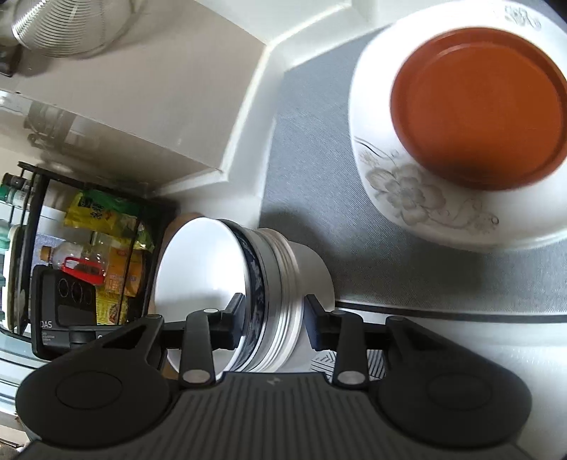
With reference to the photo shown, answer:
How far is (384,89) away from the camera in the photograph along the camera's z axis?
181mm

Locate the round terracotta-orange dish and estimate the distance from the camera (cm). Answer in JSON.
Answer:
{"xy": [478, 106], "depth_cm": 12.9}

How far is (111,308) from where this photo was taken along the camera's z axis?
47.5 centimetres

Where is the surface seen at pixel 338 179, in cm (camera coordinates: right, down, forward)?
(5.5, -5.2, 22.7)

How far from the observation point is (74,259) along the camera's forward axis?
17.25 inches

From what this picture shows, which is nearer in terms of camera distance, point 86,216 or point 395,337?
point 395,337

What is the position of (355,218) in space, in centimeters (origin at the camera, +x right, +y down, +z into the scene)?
(6.3, -1.6, 20.4)

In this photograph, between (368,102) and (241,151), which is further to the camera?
(241,151)

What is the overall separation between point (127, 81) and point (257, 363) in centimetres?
29.2

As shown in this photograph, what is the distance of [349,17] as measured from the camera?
0.760 ft

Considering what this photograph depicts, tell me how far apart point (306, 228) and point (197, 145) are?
0.157 m

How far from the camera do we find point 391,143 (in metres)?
0.172

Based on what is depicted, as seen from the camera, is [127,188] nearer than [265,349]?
No

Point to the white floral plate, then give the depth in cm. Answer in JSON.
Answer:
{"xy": [425, 198], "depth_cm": 14.5}

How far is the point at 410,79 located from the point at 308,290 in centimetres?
18.7

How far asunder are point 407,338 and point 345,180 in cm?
17.0

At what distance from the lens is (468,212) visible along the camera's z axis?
0.123 meters

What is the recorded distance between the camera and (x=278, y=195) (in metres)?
0.283

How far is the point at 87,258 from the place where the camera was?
1.501ft
